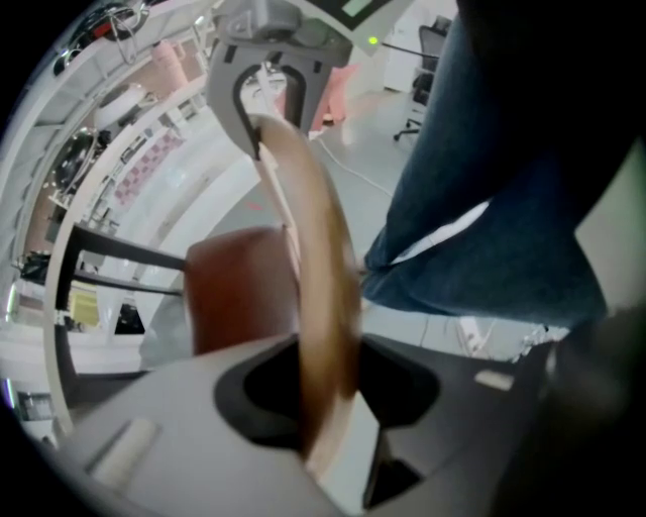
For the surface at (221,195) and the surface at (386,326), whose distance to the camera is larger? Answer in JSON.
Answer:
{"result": "surface at (221,195)"}
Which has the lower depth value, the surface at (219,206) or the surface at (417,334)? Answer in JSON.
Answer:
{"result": "surface at (417,334)"}
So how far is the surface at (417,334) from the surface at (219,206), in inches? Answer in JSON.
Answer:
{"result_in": 61.7}
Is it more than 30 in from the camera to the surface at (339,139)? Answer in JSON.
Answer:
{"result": true}
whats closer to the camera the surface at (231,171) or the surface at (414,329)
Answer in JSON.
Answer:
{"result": "surface at (414,329)"}
